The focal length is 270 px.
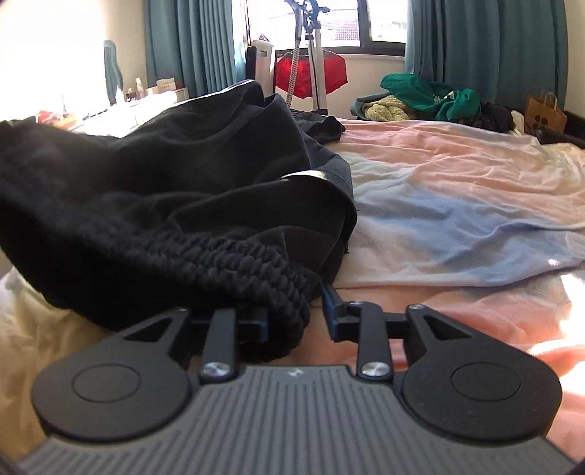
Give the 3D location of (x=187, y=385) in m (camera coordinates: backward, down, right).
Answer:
(-0.049, 0.034, -0.024)

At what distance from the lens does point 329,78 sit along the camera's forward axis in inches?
50.49

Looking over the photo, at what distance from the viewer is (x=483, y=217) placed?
0.991 ft

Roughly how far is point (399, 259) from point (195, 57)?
2.032 meters

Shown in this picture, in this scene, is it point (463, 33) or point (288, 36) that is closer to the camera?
point (463, 33)

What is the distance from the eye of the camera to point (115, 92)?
1359mm

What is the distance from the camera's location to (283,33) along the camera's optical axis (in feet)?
5.440

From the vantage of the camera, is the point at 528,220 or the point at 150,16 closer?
the point at 528,220

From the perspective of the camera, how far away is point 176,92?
5.101 ft

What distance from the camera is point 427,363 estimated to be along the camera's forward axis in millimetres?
55

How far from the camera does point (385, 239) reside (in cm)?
27.4

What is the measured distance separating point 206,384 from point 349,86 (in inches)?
74.67

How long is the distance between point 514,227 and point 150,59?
2.383m

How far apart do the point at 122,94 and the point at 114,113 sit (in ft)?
1.389

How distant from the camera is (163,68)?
166.6cm

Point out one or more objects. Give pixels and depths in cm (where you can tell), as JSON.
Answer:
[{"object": "garment", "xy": [165, 205]}, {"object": "bed", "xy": [457, 205], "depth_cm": 32.5}]

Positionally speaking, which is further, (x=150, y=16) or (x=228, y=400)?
(x=150, y=16)

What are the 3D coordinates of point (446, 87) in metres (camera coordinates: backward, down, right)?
(-1.324, -0.853, 0.908)
